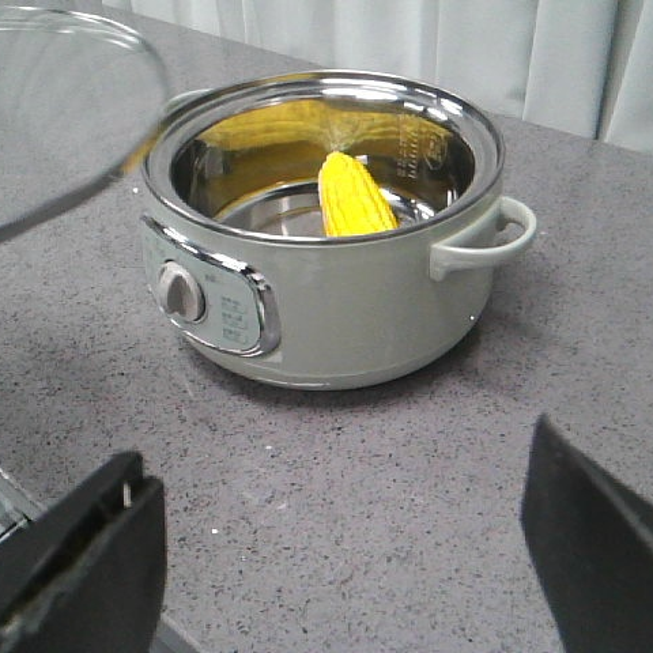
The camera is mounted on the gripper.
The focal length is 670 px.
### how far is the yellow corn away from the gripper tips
36.4 centimetres

